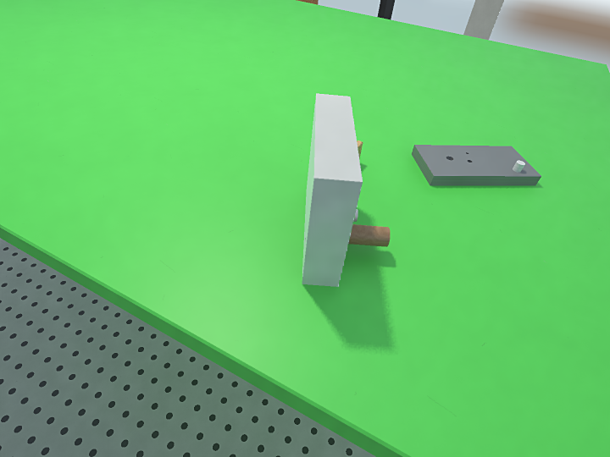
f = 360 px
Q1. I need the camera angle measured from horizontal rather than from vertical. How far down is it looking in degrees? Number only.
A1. 43

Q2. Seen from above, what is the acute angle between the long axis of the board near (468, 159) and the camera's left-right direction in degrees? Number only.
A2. 6

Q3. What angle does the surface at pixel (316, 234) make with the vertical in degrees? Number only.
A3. 0

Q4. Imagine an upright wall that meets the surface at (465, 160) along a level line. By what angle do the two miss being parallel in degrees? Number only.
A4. 88

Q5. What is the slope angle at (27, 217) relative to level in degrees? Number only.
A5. 0

